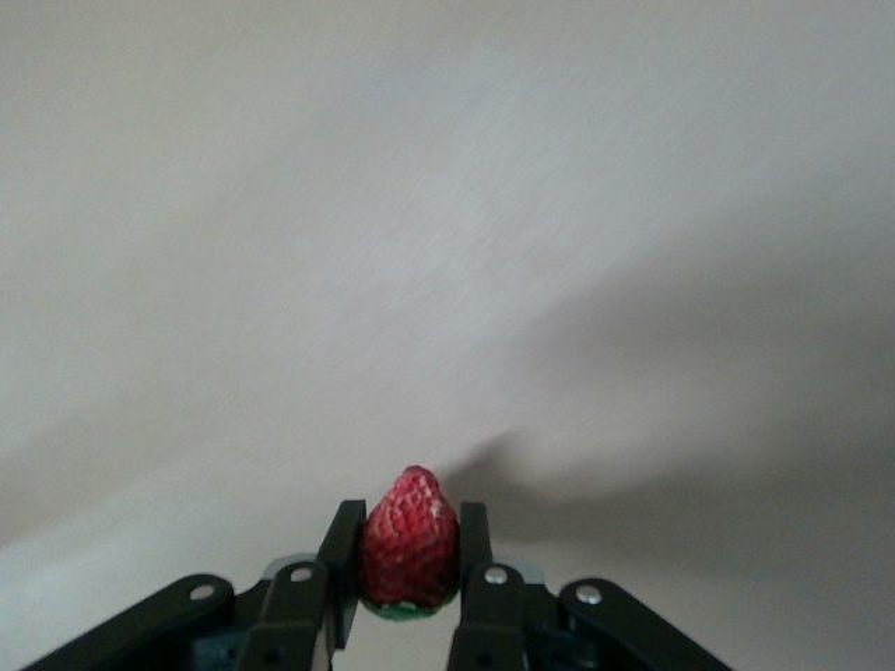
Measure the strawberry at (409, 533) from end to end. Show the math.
Actual span ≈ 3.6 cm
Opposite edges: (409, 467), (409, 618)
Span in the image = 618 − 467 = 151 px
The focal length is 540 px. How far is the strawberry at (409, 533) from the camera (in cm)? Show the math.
Depth = focal length × actual span / span in the image = 540 × 3.6 / 151 = 12.9 cm
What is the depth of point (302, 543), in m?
0.201
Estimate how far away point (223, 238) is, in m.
0.196
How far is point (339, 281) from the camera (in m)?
0.183
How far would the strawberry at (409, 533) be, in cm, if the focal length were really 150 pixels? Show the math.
Depth = focal length × actual span / span in the image = 150 × 3.6 / 151 = 3.6 cm
